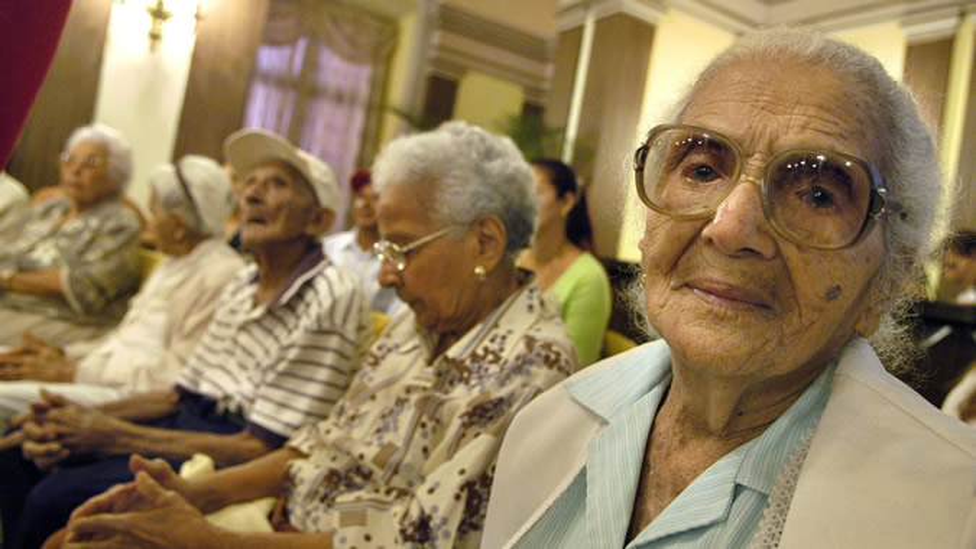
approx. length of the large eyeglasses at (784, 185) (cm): 14.0
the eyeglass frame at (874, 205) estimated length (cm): 14.0
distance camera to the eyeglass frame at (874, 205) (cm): 47.4
